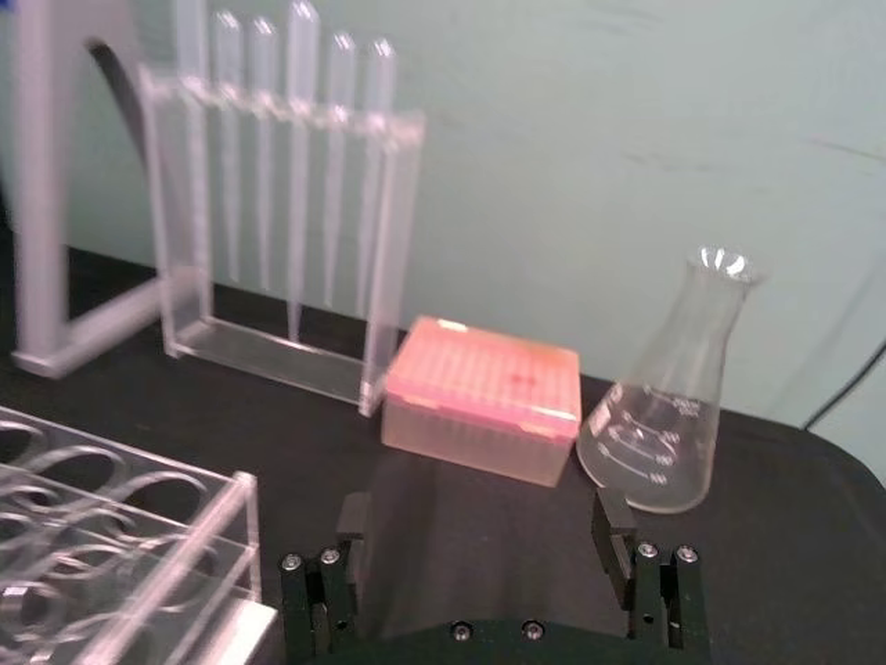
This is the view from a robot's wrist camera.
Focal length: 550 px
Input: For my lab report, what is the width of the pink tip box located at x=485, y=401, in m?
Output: 0.114 m.
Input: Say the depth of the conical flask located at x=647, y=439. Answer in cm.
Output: 31.3 cm.
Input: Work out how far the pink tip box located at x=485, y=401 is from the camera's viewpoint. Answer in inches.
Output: 12.4 in.
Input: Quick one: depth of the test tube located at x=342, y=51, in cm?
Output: 28.5 cm.
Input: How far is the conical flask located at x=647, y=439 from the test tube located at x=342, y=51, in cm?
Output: 27.2 cm.
